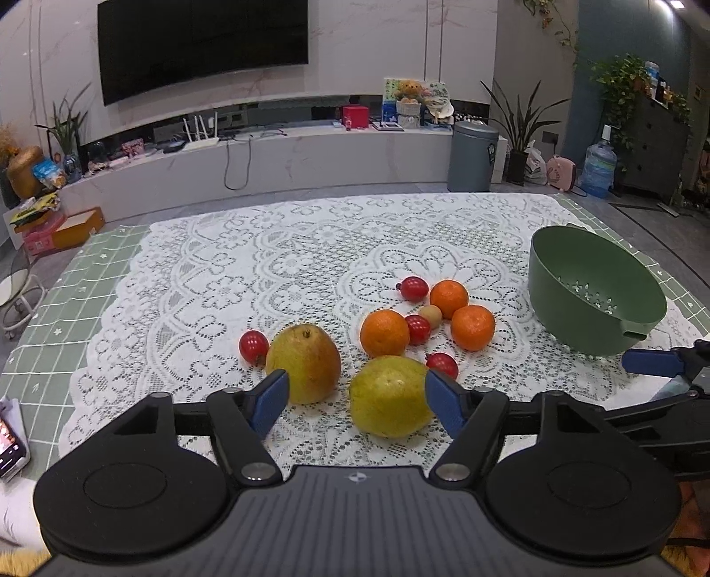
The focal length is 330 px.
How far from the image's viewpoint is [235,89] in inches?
59.73

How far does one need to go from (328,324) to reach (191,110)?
6.082 feet

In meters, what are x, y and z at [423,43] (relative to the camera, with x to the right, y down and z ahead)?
(0.400, -1.518, 1.528)

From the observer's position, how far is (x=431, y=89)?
1.696 metres

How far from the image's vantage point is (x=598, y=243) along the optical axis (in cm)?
37.7

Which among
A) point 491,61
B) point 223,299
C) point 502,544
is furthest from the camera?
point 491,61

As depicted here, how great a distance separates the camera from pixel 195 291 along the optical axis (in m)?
0.402

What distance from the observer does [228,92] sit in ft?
4.989

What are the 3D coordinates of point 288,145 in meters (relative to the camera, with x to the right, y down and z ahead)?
(-0.357, -0.789, 1.577)

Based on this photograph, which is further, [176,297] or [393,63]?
[393,63]

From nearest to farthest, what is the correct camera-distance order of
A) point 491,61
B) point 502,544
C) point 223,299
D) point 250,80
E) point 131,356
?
point 502,544 → point 131,356 → point 223,299 → point 250,80 → point 491,61

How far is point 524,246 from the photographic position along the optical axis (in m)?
0.500

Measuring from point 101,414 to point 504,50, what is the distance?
2522 mm

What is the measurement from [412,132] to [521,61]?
1.060m

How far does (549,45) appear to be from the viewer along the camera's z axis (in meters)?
1.537

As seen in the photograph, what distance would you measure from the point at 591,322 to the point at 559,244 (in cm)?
16.5

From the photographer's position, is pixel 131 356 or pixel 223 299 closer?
pixel 131 356

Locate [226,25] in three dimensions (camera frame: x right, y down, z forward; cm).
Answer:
(-68.7, -142.3, 120.0)

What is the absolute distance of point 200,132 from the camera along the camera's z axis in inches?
61.79

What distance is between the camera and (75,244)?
136.9cm

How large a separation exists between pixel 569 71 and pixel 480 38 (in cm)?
82.3

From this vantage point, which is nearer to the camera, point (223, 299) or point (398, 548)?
point (398, 548)

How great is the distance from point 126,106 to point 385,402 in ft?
7.126
